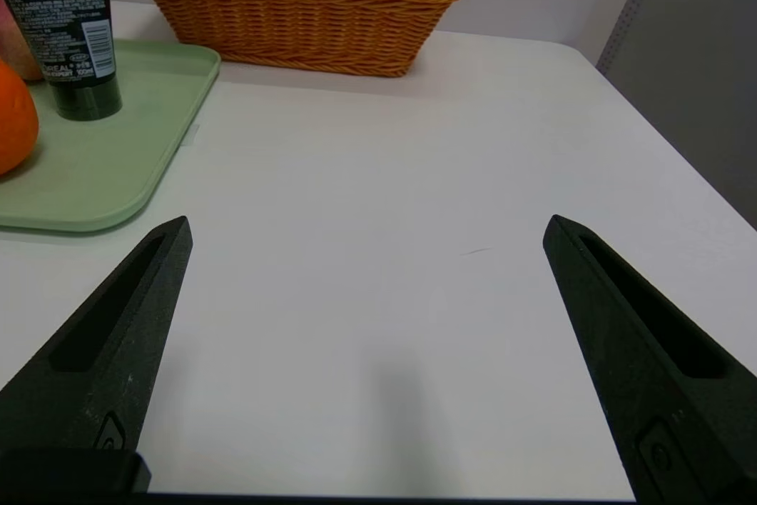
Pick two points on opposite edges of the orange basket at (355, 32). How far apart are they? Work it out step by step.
Actual size ≈ 23.4 cm
Opposite edges: (176, 33), (429, 33)
Size in the image = 429 - 176 = 253 px
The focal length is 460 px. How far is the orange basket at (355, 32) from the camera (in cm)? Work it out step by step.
Distance = focal length × actual size / size in the image = 460 × 23.4 / 253 = 42.5 cm
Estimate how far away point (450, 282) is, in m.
0.25
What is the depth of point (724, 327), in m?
0.24
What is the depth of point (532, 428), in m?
0.19
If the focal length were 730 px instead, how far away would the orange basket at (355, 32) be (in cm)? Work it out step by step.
Distance = focal length × actual size / size in the image = 730 × 23.4 / 253 = 67.5 cm
